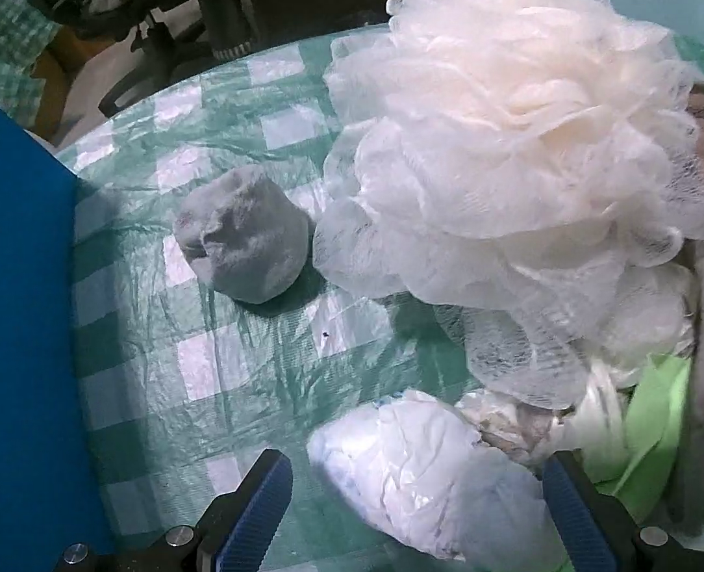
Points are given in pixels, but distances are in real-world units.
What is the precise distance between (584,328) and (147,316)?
199 mm

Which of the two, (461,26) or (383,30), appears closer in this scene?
(461,26)

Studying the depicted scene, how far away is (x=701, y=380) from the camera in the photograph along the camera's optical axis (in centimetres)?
8.4

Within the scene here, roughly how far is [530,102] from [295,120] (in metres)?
0.157

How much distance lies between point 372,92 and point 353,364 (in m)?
0.112

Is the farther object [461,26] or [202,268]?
[202,268]

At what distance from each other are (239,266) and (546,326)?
11.6 centimetres

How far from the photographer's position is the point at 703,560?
0.138ft

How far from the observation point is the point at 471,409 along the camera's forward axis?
0.470 ft

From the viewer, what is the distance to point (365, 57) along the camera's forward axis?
12.4 cm

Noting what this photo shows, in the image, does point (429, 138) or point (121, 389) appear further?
point (121, 389)

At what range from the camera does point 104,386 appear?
18.4cm

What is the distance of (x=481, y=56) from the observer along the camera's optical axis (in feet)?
0.308

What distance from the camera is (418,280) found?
11.8 cm

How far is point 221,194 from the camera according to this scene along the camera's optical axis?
0.509 ft

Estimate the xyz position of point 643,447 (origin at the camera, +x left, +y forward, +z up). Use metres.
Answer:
(-0.102, 0.104, -0.054)

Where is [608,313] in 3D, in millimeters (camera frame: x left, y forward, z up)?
(-82, 109, -6)

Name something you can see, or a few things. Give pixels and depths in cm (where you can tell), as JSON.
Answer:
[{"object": "big cream mesh bath pouf", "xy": [522, 158]}, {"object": "small grey balled-up sock", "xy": [246, 242], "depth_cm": 15.5}, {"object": "crumpled white plastic bag", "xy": [438, 483], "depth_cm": 10.3}, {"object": "green-and-white checked cloth", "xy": [262, 327], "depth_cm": 18.3}, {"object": "bright green cloth", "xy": [652, 431], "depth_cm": 10.3}, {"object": "blue box", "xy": [9, 327]}]
